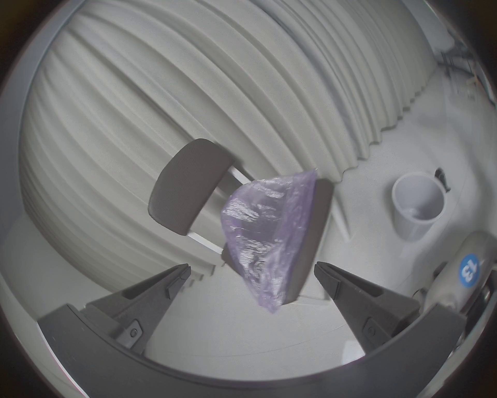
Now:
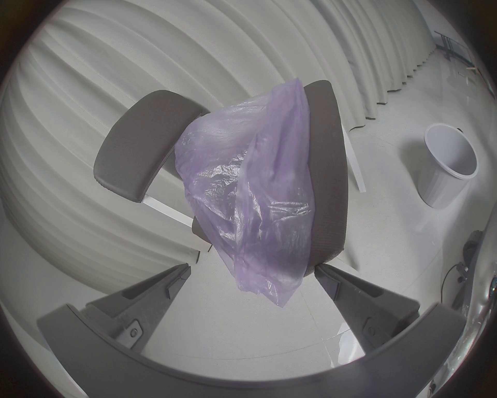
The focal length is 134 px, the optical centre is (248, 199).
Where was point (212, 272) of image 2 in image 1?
[224, 285]
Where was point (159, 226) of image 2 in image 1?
[184, 244]
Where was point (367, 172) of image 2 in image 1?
[353, 210]
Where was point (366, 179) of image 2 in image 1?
[351, 216]
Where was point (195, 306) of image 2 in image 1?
[206, 313]
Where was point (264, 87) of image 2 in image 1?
[271, 146]
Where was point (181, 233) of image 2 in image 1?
[201, 251]
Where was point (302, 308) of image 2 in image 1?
[292, 315]
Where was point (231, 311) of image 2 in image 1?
[237, 316]
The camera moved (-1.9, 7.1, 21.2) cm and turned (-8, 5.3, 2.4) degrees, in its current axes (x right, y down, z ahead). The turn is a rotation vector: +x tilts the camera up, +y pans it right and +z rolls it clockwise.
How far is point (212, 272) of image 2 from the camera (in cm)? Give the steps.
In image 1: (224, 285)
Lens distortion: too large to triangulate
Depth by eye: about 82.3 cm
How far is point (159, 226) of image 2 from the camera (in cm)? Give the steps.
In image 1: (184, 244)
Lens distortion: too large to triangulate
Depth by eye: about 74.0 cm
